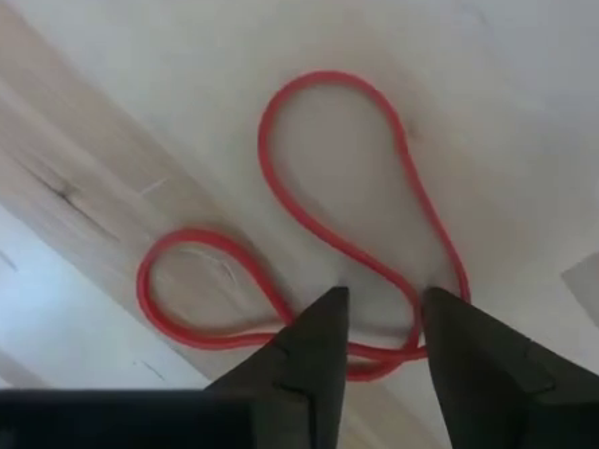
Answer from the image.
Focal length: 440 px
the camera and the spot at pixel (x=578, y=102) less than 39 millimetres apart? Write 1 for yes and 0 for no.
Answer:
0
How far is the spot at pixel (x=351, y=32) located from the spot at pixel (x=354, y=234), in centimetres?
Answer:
~4.5 centimetres
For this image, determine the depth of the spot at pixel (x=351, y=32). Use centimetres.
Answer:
~8.8 centimetres
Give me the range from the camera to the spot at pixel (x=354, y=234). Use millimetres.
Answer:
~104 millimetres
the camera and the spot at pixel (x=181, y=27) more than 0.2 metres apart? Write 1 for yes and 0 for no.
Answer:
0
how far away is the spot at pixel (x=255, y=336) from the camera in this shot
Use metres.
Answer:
~0.117 metres
